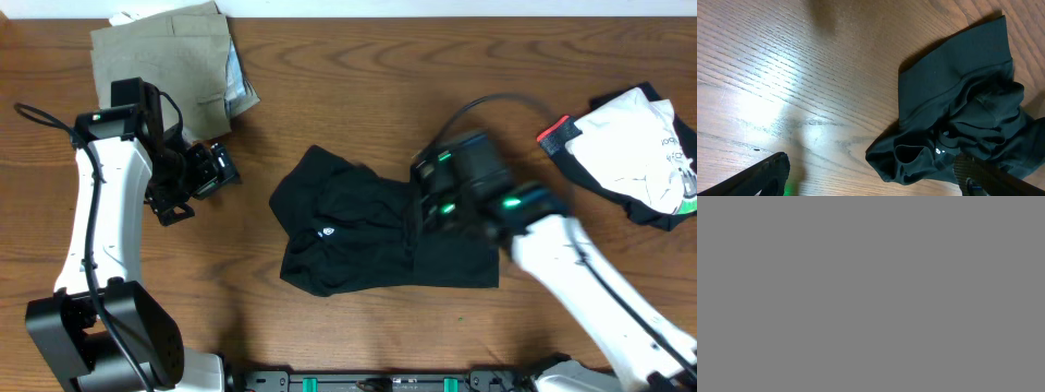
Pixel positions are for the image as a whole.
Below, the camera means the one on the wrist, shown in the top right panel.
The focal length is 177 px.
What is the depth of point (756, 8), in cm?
16.1
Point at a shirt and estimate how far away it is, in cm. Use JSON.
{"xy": [958, 115], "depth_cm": 26.8}
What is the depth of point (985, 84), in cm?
26.0
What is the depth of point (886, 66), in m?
0.221
